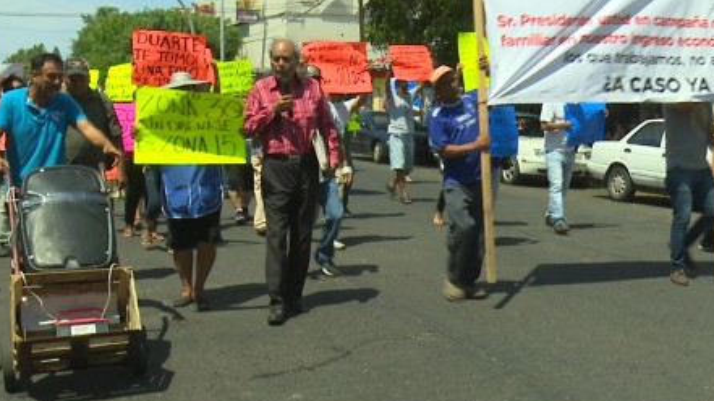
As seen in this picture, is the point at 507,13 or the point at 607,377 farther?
the point at 507,13

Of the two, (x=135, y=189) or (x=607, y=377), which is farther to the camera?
(x=135, y=189)

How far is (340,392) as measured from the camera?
5.19 m

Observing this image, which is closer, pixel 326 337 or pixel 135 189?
pixel 326 337

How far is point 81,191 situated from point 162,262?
3.58 metres

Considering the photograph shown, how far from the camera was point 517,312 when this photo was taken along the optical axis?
6917 mm

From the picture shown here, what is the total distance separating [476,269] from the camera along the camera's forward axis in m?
7.33

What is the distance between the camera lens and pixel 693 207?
26.6ft

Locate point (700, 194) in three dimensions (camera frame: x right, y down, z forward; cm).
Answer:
(285, -5, 805)

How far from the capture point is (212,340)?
6330 mm

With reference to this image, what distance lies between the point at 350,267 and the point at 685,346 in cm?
363

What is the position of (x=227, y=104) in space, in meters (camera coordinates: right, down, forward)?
(-0.92, -0.69, 7.15)

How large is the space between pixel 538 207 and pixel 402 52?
10.3ft

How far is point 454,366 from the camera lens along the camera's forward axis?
5.62 meters

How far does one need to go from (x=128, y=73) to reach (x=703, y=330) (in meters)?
9.30

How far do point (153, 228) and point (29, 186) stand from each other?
4571 millimetres

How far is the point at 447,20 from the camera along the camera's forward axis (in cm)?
2746

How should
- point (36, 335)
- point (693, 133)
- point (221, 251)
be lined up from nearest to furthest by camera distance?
point (36, 335), point (693, 133), point (221, 251)

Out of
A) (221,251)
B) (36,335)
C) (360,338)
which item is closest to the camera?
(36,335)

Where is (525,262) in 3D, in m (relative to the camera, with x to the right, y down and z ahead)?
(1.58, 0.58, 9.17)

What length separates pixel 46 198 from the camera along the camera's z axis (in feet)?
18.8

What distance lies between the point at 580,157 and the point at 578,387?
45.6 ft

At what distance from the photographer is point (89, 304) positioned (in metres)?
5.71
